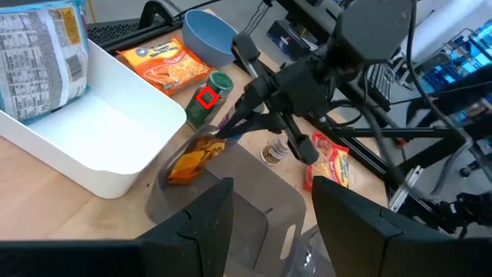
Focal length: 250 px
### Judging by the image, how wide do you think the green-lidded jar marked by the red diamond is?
4.5 centimeters.

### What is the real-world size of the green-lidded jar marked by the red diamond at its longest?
10.5 centimeters.

